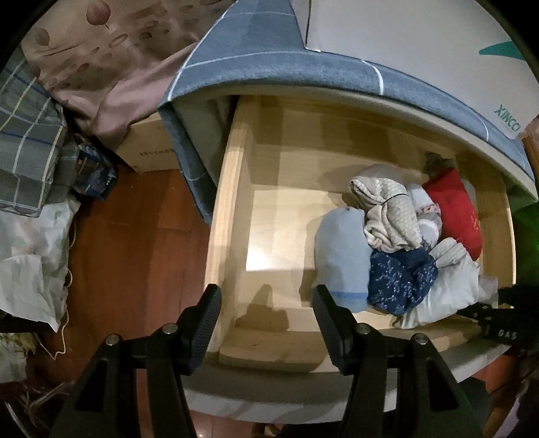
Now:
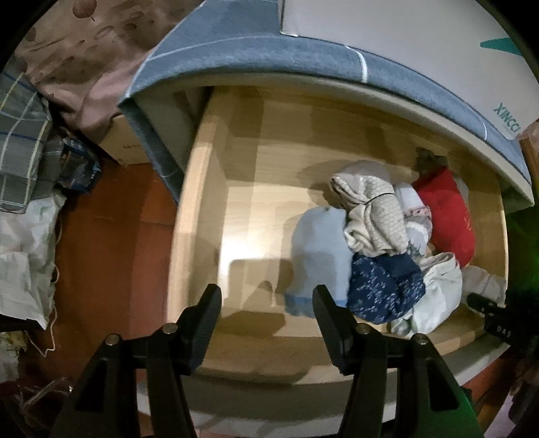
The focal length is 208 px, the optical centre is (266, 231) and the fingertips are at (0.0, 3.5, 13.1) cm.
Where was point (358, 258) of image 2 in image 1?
[376, 253]
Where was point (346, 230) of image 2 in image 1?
[365, 228]
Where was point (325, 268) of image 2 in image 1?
[348, 263]
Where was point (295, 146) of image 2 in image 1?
[315, 152]
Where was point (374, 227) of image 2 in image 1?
[390, 225]
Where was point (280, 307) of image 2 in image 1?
[305, 303]
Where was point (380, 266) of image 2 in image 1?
[395, 258]
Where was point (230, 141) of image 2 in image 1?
[255, 147]
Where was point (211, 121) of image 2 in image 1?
[240, 128]
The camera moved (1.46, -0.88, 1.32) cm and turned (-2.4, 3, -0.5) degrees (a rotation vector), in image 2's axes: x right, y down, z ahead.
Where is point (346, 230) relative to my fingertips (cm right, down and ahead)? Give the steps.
In image 1: (365, 228)
Lens distortion: small
Without the rotation = (365, 228) rotated by (2.4, -3, 0.5) degrees = (352, 220)
Disparity in y = 220 - 230 = -10 px
Pixels from centre = 220 - 231 = -11 px
Depth = (focal length × move down - pixels from centre × move ahead) / disparity = (208 × (-0.88) - (-11) × 1.32) / (-10) = (-183.04 - (-14.52)) / (-10) = -168.52 / (-10) = 16.9 cm
Right of the camera ≈ 6.8 cm
Down from the camera ≈ -0.1 cm
Offset = (right, down, depth) - fingertips = (6.8, -0.1, 16.9) - (0.0, 3.5, 13.1) = (6.8, -3.6, 3.8) cm
Between the fingers? no
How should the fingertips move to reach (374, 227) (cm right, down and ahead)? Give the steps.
In image 1: (390, 225)
Lens distortion: too large to triangulate
Estimated depth ≈ 16.2 cm
Right of the camera ≈ 9.3 cm
Down from the camera ≈ -0.4 cm
Offset = (right, down, depth) - fingertips = (9.3, -0.4, 16.2) - (0.0, 3.5, 13.1) = (9.3, -3.9, 3.1) cm
Between the fingers? no
